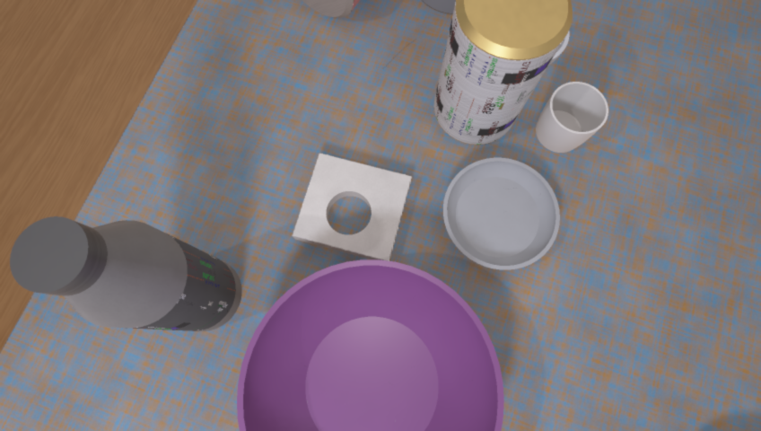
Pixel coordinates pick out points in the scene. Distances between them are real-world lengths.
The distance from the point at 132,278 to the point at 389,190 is 19 cm.
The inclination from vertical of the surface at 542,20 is 90°.
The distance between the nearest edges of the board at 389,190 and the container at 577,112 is 11 cm.
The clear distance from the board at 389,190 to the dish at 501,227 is 3 cm.
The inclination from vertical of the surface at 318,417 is 90°.
